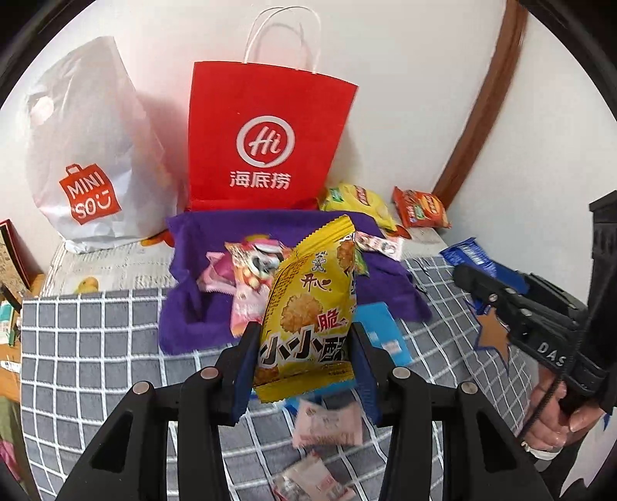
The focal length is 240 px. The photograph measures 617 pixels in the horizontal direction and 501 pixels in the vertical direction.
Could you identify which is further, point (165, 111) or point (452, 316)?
point (452, 316)

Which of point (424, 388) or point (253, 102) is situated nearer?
point (424, 388)

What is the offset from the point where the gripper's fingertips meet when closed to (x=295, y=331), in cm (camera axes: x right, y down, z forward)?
(-0.3, -0.9, -3.6)

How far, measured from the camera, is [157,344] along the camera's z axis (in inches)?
8.90

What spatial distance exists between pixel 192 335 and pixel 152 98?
37.9 centimetres

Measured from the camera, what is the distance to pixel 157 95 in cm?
25.6

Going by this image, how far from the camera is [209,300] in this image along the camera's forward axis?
0.28 meters

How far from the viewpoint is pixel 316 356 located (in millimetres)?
95

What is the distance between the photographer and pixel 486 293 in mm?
121

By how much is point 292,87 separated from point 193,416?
1.131 feet

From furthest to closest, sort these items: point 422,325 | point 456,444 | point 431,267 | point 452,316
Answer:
point 431,267
point 452,316
point 422,325
point 456,444

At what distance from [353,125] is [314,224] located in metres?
0.24

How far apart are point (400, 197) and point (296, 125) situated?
1.253 ft

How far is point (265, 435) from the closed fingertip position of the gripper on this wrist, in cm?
15.8

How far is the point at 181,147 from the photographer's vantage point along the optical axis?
0.35 meters

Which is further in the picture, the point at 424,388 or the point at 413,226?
the point at 413,226

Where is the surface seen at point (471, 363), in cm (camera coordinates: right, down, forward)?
(28.3, 16.3, 30.6)

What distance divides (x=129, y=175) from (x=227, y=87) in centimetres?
16.9

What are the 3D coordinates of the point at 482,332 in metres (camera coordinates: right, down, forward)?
(0.354, 0.129, 0.361)

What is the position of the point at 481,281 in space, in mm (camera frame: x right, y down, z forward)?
(117, 9, 126)

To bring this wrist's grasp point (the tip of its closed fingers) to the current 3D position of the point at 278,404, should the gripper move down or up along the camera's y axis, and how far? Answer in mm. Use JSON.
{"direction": "down", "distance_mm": 111}

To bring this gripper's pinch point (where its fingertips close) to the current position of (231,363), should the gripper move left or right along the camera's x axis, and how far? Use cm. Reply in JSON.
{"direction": "left", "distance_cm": 2.7}

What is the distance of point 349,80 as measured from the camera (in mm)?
349

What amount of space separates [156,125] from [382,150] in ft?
1.61

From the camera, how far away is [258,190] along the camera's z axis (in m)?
0.37

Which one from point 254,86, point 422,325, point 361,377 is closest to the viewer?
point 361,377

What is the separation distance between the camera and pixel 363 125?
440 millimetres
